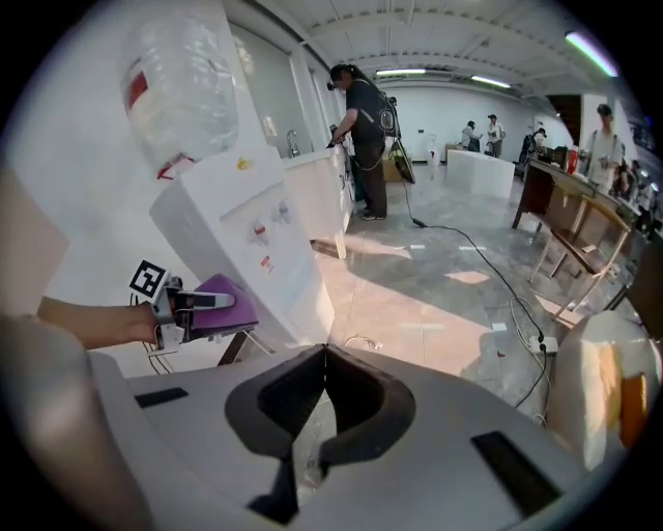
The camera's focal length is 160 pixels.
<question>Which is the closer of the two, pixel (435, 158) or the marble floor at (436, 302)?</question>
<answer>the marble floor at (436, 302)</answer>
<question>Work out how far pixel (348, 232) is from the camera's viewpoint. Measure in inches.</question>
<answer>59.7 inches</answer>
